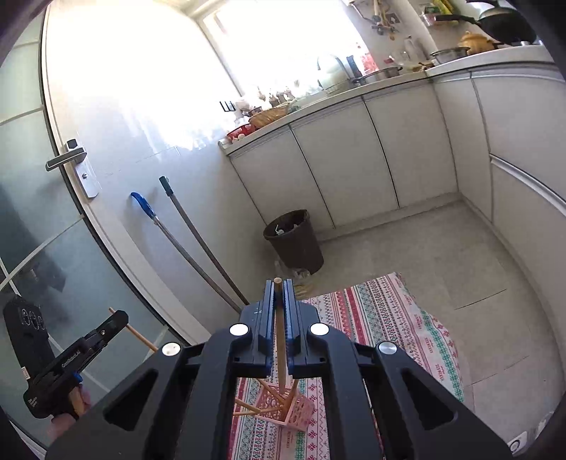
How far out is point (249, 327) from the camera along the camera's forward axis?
3.13 inches

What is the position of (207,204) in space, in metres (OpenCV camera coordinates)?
(-0.331, -0.135, 0.959)

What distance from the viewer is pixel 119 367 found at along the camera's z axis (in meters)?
0.33

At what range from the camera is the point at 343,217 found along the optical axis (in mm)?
1230

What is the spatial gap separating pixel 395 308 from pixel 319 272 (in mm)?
688

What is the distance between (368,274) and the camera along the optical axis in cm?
95.7

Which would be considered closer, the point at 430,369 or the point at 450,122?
the point at 430,369

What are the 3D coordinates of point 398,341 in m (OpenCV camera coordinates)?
(0.254, 0.230, 0.371)

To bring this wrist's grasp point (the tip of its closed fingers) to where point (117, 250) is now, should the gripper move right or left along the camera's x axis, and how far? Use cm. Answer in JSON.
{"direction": "left", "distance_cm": 40.0}

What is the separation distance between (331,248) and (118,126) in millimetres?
1260

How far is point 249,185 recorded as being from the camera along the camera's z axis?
1267mm

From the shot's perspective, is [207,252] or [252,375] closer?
[252,375]

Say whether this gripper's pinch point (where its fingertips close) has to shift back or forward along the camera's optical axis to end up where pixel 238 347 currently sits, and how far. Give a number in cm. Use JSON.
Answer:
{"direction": "back", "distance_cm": 5.8}

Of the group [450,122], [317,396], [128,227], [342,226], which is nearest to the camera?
[317,396]

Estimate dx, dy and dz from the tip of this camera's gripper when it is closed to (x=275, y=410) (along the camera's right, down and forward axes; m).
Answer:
(-0.009, 0.293, 0.178)

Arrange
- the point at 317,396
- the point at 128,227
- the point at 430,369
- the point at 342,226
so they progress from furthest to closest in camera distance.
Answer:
the point at 342,226
the point at 128,227
the point at 317,396
the point at 430,369

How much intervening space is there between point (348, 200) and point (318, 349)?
3.869 feet

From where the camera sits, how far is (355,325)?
47.1 centimetres

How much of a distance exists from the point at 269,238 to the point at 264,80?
4.360ft

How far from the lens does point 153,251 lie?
64.2 centimetres

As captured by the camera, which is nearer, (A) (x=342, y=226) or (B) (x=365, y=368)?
(B) (x=365, y=368)

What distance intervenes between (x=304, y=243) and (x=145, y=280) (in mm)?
763

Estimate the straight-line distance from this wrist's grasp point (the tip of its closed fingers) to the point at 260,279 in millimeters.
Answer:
1058

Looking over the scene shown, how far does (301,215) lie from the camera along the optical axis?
120.7 cm

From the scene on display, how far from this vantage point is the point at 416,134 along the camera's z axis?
864 mm

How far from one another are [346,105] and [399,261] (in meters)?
0.79

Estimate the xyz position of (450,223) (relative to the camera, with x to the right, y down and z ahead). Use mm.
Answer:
(920, -55, 905)
